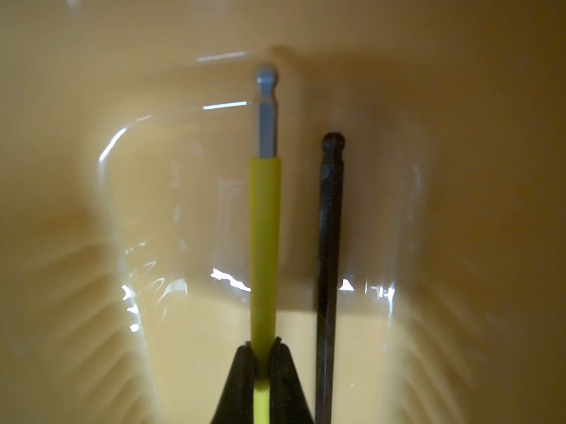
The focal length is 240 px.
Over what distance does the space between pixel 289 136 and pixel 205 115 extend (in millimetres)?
31

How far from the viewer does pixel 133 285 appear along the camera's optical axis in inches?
4.27

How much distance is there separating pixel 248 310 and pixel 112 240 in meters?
0.069

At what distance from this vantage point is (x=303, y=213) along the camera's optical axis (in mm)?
99

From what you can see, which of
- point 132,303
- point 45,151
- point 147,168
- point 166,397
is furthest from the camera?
point 166,397

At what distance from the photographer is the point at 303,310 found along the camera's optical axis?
0.381 feet

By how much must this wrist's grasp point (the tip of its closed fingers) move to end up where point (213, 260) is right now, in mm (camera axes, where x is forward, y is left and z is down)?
(11, 22, -32)

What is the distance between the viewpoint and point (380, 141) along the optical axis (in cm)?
8.6

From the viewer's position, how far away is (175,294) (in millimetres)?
112

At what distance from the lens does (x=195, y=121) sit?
0.271 feet

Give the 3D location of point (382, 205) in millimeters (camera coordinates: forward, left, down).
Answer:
(95, -37, -2)

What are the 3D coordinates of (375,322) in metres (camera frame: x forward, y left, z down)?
(0.116, -0.043, 0.048)

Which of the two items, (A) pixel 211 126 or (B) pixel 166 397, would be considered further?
(B) pixel 166 397

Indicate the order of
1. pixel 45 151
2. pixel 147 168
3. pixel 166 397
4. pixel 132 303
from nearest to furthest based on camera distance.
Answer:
pixel 45 151, pixel 147 168, pixel 132 303, pixel 166 397

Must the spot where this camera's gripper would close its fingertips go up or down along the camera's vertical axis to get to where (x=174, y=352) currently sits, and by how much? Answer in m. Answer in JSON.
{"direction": "down", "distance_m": 0.021}

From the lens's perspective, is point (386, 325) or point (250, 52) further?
point (386, 325)

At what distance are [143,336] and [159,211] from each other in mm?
70

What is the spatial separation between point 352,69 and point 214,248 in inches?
3.15

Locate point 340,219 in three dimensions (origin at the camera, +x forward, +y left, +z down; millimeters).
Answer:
(98, -22, 3)

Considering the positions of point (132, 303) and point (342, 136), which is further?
point (132, 303)

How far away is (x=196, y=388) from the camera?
13.4 centimetres

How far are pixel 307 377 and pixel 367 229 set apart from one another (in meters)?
0.083

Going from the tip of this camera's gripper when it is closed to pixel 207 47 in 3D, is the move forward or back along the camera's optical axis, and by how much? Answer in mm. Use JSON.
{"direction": "back", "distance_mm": 21}

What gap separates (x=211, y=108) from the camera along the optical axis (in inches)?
3.20

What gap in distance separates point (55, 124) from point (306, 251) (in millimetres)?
99

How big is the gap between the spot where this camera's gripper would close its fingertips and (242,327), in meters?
0.029

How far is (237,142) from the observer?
86 millimetres
